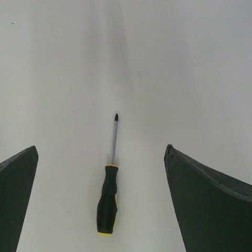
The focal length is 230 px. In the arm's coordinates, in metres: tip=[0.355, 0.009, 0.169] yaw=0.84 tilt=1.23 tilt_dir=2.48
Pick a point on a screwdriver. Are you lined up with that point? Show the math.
Screwdriver: pixel (111, 173)
Where the gripper would land if lowered vertically: (123, 177)
Error right in the image ≈ -0.015 m
Error up in the image ≈ 0.003 m
Image right, in the arm's axes = (cos(yaw), sin(yaw)) = (cos(0.84), sin(0.84)) = (0.667, 0.745)
Image up, in the arm's axes = (-sin(yaw), cos(yaw)) = (-0.745, 0.667)
Move = error right · image right + error up · image up = -0.015 · (0.667, 0.745) + 0.003 · (-0.745, 0.667) = (-0.012, -0.009) m
Goal = tip + move = (0.355, 0.009) + (-0.012, -0.009) = (0.343, 0.000) m
Distance to move = √((-0.012)² + (-0.009)²) = 0.015 m
Lined up (within 0.02 m)? 0.015 < 0.02, so yes
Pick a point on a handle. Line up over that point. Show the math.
Handle: pixel (107, 201)
Where the gripper would land if lowered vertically: (123, 177)
Error right in the image ≈ -0.018 m
Error up in the image ≈ -0.031 m
Image right, in the arm's axes = (cos(yaw), sin(yaw)) = (cos(0.84), sin(0.84)) = (0.667, 0.745)
Image up, in the arm's axes = (-sin(yaw), cos(yaw)) = (-0.745, 0.667)
Move = error right · image right + error up · image up = -0.018 · (0.667, 0.745) + (-0.031) · (-0.745, 0.667) = (0.011, -0.034) m
Goal = tip + move = (0.355, 0.009) + (0.011, -0.034) = (0.366, -0.025) m
Distance to move = √(0.011² + (-0.034)²) = 0.036 m
Lined up before moving (within 0.02 m)? 0.036 ≥ 0.02, so no
